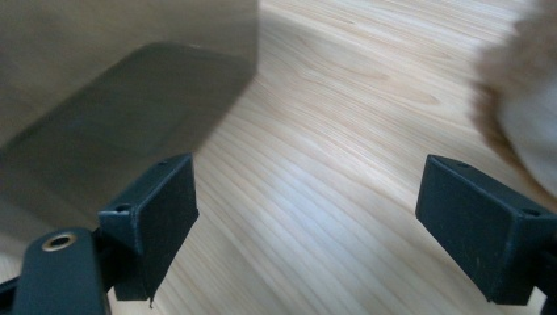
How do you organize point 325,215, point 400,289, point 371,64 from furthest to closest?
point 371,64, point 325,215, point 400,289

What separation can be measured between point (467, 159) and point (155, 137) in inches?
7.76

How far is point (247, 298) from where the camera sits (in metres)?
0.126

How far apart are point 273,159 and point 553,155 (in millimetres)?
167

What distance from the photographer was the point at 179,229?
0.283ft

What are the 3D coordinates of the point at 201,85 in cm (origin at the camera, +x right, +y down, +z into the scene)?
(-6.0, -5.6, 22.5)

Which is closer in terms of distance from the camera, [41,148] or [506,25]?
[41,148]

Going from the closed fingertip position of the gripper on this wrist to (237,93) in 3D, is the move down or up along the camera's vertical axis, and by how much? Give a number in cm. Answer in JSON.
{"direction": "up", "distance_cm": 5.5}

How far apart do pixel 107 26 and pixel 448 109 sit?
332 millimetres

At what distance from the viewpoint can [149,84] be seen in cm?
22.7

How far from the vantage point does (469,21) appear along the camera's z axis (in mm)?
282

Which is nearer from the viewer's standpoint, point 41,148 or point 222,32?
point 41,148

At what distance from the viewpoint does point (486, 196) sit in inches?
2.62

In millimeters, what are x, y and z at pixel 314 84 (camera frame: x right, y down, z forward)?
(29, -57, 224)

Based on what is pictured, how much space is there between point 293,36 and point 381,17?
9.8cm

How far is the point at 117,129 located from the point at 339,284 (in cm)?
17.1

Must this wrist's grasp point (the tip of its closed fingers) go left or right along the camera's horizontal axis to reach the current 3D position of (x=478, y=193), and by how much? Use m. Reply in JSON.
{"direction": "right", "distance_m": 0.040}

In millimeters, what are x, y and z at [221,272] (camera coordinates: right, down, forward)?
(-27, 54, 134)

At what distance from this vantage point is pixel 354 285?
0.128 meters

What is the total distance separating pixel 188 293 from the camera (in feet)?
0.422

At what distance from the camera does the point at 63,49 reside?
0.271m

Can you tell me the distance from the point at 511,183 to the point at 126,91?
0.267 meters

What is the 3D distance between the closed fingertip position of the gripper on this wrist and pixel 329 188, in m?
0.055

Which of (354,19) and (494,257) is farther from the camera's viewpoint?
(354,19)

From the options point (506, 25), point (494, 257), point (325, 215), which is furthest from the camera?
point (506, 25)

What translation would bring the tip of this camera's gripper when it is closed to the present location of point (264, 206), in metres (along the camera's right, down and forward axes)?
(-0.016, 0.020, 0.043)

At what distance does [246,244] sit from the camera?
0.467 ft
